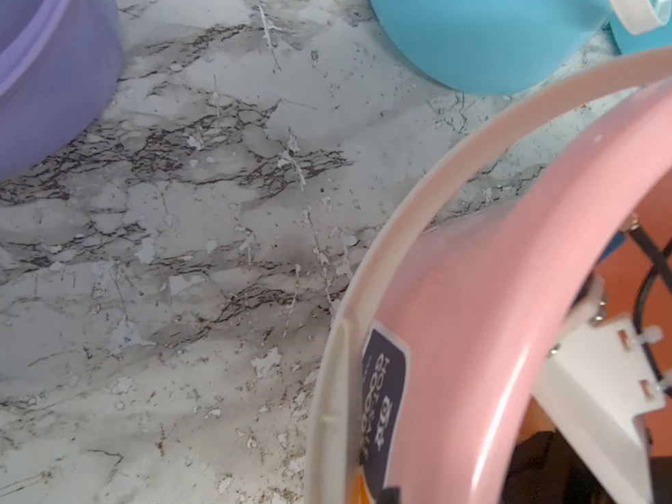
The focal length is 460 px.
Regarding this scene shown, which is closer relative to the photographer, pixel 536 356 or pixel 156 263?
pixel 536 356

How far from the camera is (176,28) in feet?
1.000

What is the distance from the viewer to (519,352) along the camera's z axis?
0.206 ft

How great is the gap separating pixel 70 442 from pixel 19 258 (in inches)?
3.42

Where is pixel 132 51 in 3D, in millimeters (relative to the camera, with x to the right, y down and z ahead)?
(-113, -109, 296)

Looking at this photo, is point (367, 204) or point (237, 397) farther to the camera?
point (367, 204)

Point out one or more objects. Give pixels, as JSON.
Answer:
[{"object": "pink bucket", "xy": [474, 324]}]

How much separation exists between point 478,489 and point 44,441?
239 millimetres

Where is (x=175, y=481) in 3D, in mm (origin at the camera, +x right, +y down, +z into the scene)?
(-74, 104, 245)

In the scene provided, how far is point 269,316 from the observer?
0.889 ft

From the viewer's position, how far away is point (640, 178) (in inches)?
2.70

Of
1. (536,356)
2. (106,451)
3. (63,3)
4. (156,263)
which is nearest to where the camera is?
(536,356)

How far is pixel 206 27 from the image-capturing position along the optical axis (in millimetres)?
308

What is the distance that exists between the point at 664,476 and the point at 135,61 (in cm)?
31.9

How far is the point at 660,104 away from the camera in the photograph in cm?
7.4

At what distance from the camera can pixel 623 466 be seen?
0.390 ft

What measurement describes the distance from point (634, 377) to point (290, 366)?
0.593 ft

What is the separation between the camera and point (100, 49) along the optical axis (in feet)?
0.791
